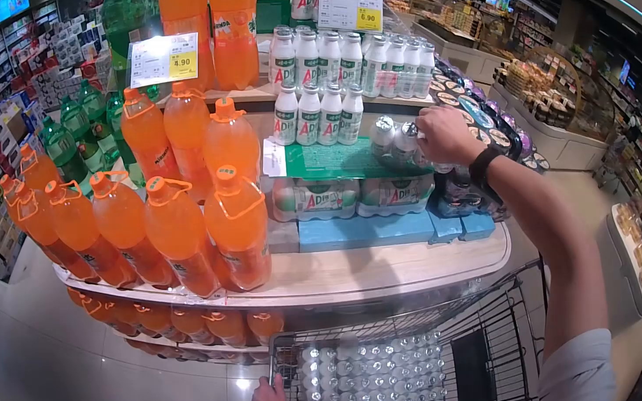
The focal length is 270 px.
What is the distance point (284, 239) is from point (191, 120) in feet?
1.093

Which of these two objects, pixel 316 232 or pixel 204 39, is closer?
pixel 204 39

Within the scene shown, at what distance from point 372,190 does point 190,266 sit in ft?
1.380

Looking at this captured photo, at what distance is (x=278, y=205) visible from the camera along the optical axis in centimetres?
60.7

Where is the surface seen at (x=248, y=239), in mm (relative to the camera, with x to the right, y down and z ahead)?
(-121, 66, 440)

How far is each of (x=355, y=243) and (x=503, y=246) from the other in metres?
0.516

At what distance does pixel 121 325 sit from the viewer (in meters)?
0.691

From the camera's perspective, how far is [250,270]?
1.666 feet

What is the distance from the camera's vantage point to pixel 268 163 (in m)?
0.560

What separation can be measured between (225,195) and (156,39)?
14.21 inches

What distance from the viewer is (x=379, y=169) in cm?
57.8

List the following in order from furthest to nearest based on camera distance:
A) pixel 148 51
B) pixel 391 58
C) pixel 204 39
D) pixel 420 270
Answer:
pixel 420 270, pixel 391 58, pixel 204 39, pixel 148 51

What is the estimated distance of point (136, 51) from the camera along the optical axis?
38.2 cm

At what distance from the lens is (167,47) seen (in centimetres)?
39.9

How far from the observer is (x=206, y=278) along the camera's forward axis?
488 mm

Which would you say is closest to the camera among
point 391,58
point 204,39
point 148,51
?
point 148,51

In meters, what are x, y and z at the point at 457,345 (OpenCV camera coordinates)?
(0.487, 0.511, 0.763)

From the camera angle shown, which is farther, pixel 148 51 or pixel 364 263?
pixel 364 263

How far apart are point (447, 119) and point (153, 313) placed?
0.830 m

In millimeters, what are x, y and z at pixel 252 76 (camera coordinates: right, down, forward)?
(-153, -282, 557)

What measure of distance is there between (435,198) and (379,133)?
32.6 cm

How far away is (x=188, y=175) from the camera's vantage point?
1.845ft

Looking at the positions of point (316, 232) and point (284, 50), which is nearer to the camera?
point (284, 50)
